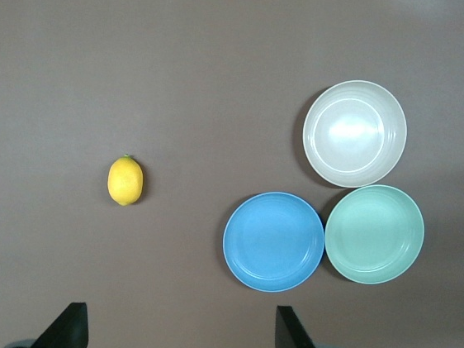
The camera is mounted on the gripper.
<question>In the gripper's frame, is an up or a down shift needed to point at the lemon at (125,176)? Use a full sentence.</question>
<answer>In gripper coordinates, pointing straight at the lemon at (125,176) requires the gripper to move up.</answer>
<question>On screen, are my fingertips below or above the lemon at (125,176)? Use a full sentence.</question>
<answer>The fingertips appear below the lemon at (125,176) in the shot.</answer>
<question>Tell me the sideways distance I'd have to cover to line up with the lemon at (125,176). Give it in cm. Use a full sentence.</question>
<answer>The side-to-side move that centers the gripper on the lemon at (125,176) is 12.5 cm to the left.</answer>
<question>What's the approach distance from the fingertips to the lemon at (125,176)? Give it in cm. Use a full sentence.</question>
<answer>Moving straight along its axis, the tool tip reaches the level of the lemon at (125,176) after 40.8 cm.</answer>
